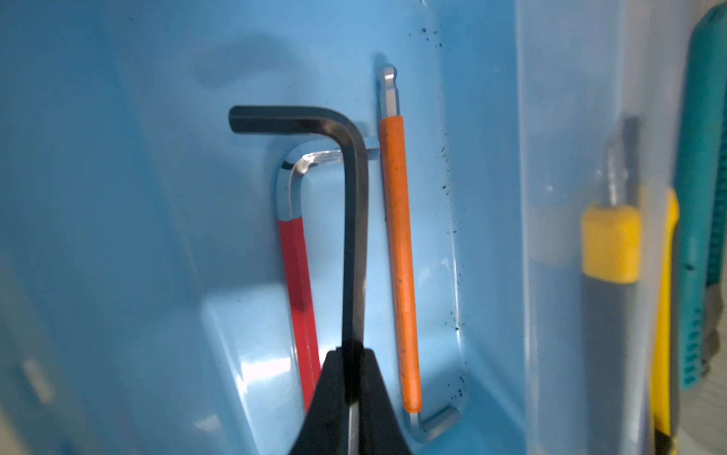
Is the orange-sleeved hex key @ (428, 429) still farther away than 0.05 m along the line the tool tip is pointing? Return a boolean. False
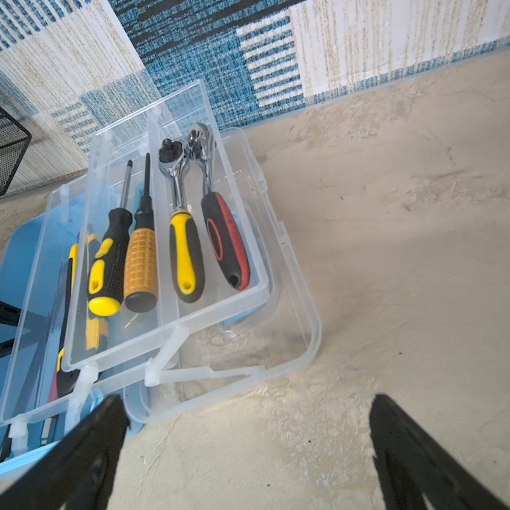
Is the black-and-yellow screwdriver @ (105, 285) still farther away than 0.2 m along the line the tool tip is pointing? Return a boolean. False
